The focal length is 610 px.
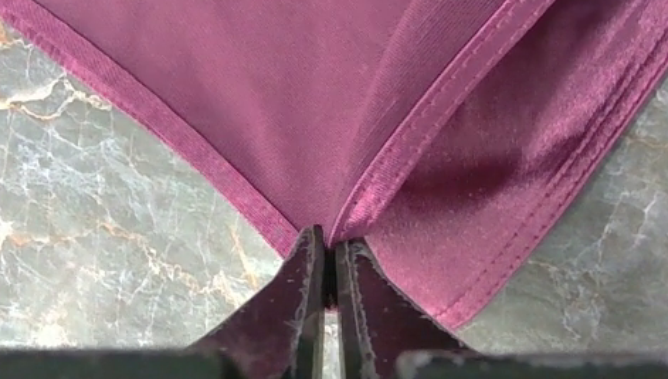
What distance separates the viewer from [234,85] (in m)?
0.195

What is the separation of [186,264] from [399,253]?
0.081 meters

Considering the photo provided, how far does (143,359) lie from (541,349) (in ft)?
0.558

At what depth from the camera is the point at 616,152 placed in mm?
160

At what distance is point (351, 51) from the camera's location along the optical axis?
179mm

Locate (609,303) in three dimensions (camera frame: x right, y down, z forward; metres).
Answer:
(0.075, 0.031, 0.168)

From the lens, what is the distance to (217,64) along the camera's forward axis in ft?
0.641

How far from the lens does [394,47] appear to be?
17.1 centimetres

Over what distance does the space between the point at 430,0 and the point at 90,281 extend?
0.164 m

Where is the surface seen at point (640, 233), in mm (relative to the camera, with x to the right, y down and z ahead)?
(81, 12, 162)

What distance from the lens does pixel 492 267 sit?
17.5 cm

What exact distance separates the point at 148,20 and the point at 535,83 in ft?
0.411

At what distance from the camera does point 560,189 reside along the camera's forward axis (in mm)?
165

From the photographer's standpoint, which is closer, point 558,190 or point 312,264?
point 312,264

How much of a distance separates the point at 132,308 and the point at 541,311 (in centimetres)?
14.6

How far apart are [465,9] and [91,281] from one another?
170 mm

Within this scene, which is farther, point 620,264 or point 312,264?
point 620,264

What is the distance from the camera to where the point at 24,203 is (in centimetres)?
24.2

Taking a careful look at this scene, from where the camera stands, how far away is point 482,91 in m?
0.164

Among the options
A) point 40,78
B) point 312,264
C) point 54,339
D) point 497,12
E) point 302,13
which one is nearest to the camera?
point 312,264

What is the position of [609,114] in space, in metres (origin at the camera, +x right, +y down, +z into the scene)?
(0.071, -0.019, 0.157)

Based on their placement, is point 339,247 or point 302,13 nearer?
point 339,247

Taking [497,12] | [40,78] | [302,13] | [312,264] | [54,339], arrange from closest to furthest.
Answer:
[312,264] → [497,12] → [302,13] → [40,78] → [54,339]
